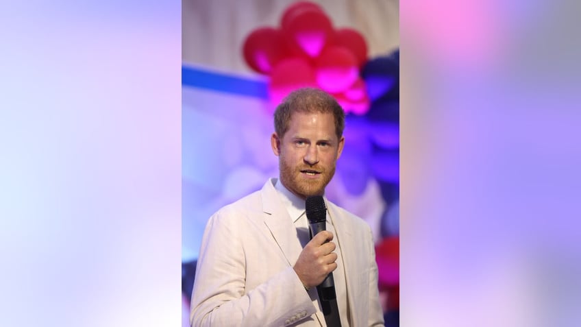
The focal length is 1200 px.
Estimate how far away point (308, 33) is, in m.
6.094
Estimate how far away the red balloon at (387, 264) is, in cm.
610.9
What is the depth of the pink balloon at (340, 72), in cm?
611.3
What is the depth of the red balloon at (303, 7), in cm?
608.6
